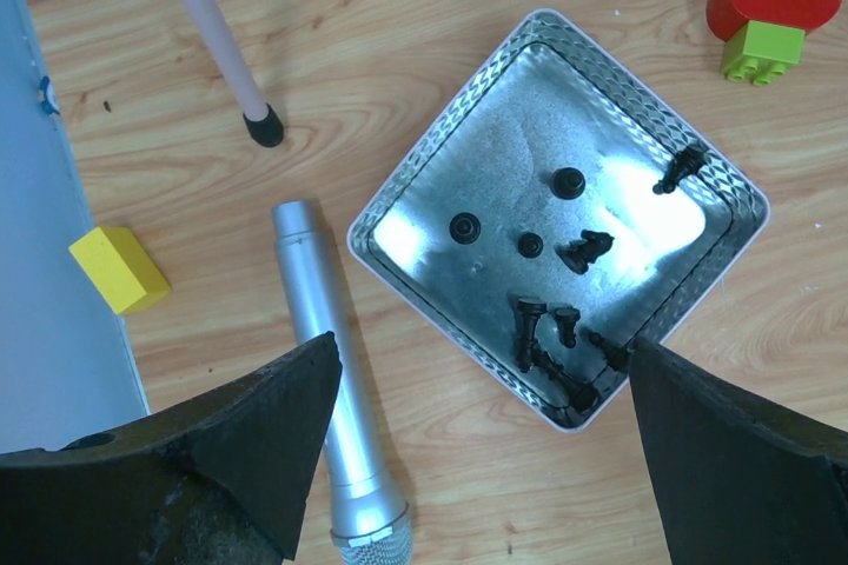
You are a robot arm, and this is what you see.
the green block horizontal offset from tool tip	Right 0.154 m
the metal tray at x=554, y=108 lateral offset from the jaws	Right 0.041 m
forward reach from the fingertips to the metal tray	0.204 m
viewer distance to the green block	0.283 m
